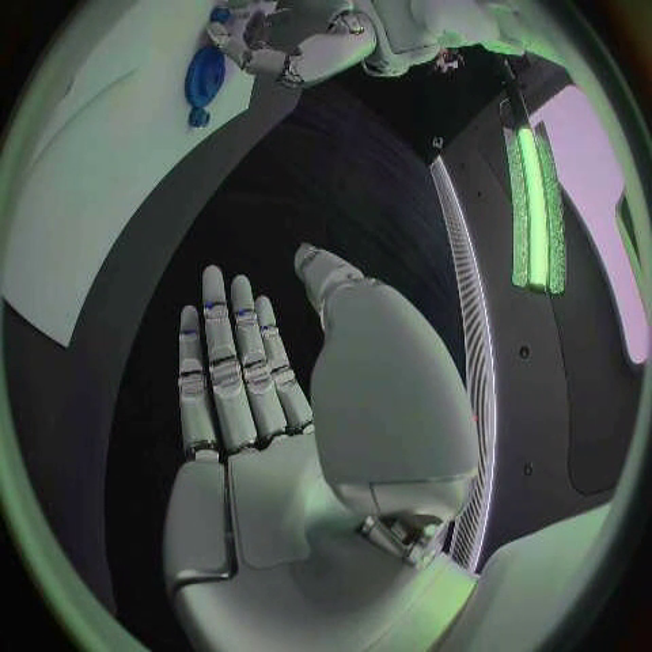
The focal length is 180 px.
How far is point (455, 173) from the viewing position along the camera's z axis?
1.73 metres

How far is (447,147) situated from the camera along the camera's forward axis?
1819 mm

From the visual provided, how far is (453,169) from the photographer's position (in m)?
1.77
